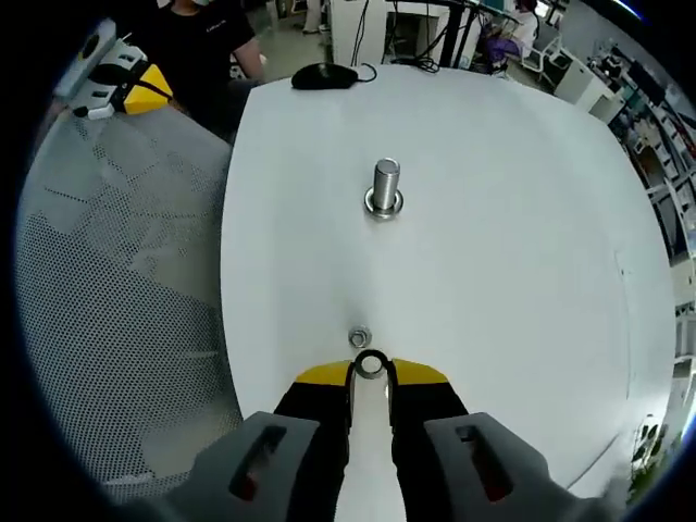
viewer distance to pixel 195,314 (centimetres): 19.9
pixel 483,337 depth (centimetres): 18.5
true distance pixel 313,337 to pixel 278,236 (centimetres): 10.3
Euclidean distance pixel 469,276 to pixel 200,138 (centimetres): 36.3
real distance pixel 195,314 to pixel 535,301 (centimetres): 37.3
